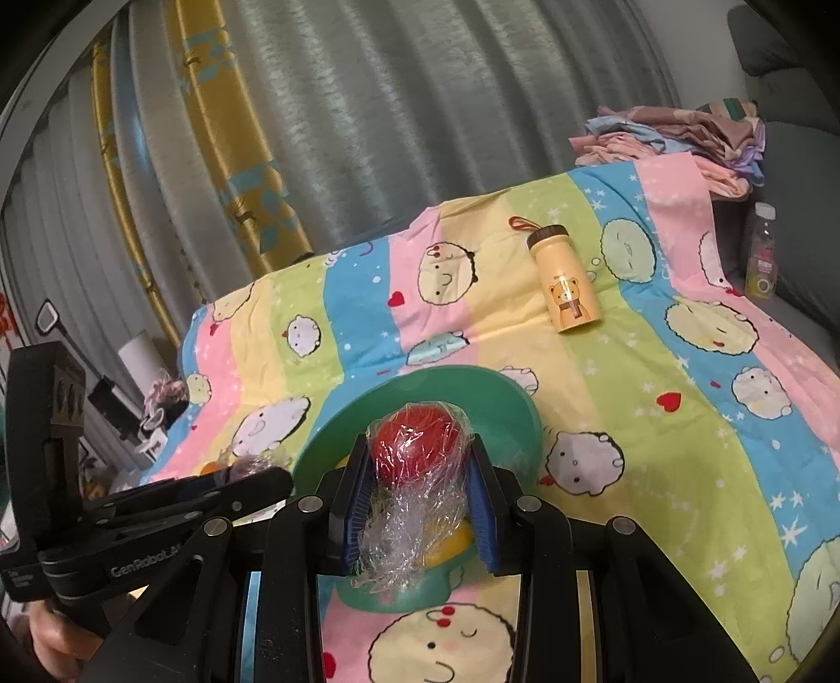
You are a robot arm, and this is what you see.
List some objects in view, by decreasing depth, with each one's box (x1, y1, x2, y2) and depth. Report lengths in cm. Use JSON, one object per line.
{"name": "white paper roll", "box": [118, 330, 168, 396], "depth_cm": 92.0}
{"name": "yellow bear bottle", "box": [527, 225, 601, 332], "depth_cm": 37.2}
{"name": "green plastic bowl", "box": [293, 366, 542, 613], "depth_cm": 26.6}

